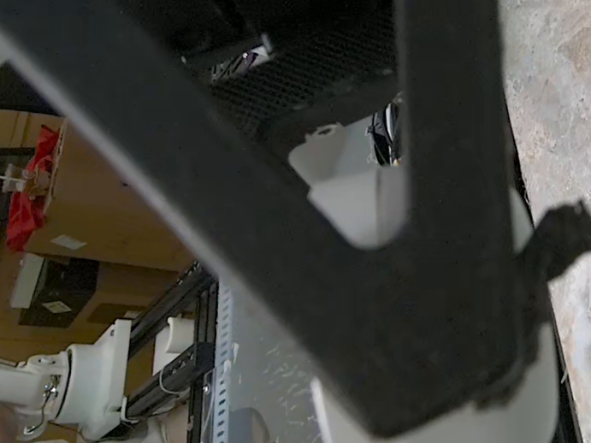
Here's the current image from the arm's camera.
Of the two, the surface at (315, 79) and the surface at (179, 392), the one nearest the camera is the surface at (315, 79).
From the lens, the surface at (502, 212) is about 4.9 centimetres away.
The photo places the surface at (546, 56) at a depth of 38.3 centimetres.
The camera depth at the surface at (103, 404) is 104.3 centimetres.
